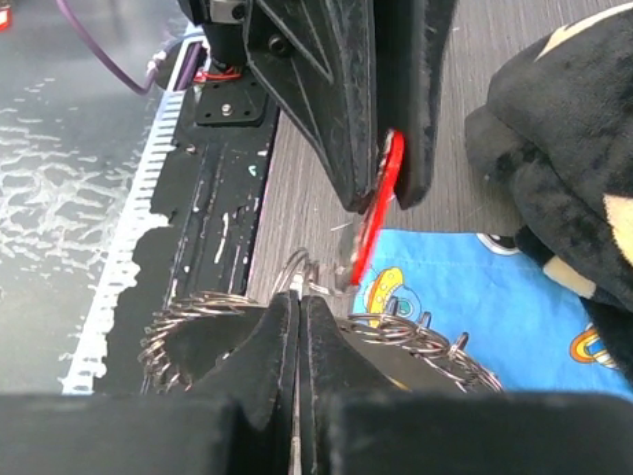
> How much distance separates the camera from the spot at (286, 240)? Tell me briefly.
About 44.5 centimetres from the camera.
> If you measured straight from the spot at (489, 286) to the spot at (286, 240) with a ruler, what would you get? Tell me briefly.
approx 16.3 centimetres
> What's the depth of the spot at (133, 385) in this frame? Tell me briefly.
Maybe 39.8 centimetres.
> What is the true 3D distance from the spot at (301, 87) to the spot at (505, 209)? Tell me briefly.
About 28.3 centimetres, straight-line.
